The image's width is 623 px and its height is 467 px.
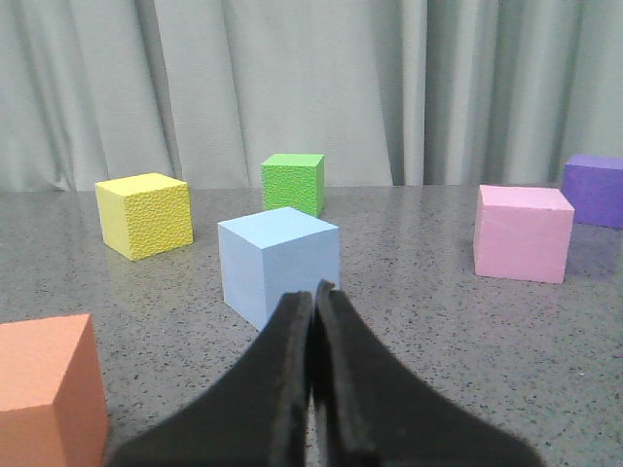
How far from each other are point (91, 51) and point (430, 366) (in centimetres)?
54.5

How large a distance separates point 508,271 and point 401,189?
0.895 feet

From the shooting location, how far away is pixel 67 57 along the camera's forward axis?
601mm

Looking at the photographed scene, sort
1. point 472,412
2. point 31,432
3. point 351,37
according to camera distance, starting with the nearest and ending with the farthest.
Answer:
point 31,432, point 472,412, point 351,37

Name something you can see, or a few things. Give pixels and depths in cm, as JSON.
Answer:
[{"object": "speckled grey table", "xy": [438, 331], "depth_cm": 30.5}]

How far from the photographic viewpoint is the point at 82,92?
0.617m

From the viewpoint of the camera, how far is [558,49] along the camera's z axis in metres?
0.613

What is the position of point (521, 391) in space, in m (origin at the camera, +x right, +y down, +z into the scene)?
(0.108, 0.093, 0.249)

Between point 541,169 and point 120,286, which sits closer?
point 120,286

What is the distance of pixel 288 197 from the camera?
0.515 metres

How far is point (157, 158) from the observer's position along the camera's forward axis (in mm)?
639

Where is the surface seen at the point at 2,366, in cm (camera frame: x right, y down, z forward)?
(-11.3, 5.6, 17.5)

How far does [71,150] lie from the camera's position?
0.639 meters

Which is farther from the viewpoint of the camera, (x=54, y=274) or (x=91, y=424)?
(x=54, y=274)

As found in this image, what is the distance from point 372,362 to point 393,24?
23.42 inches

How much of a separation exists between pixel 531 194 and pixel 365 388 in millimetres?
357

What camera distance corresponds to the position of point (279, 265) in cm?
29.4

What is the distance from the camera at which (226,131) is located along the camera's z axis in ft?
2.063
